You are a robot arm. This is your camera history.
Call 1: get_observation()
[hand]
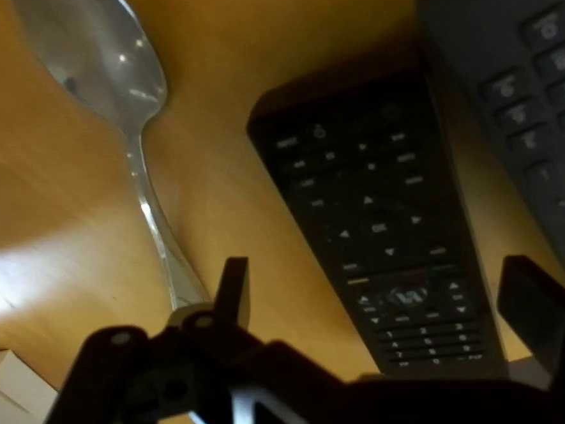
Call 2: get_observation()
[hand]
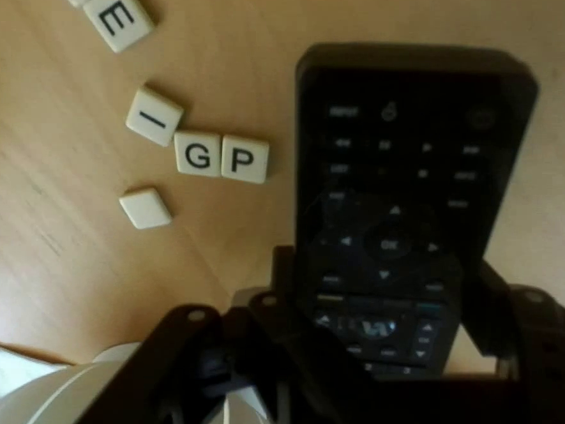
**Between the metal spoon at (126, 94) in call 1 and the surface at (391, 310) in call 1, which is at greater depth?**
The surface at (391, 310) in call 1.

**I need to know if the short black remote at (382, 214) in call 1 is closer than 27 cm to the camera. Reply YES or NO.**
YES.

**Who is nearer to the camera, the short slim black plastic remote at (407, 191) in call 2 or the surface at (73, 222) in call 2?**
The short slim black plastic remote at (407, 191) in call 2.

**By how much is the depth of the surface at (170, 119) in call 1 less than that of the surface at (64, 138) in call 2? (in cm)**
2.7 cm.

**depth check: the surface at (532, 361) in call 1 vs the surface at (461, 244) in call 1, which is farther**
The surface at (532, 361) in call 1.

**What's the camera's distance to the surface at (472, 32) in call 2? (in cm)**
About 14.9 cm.

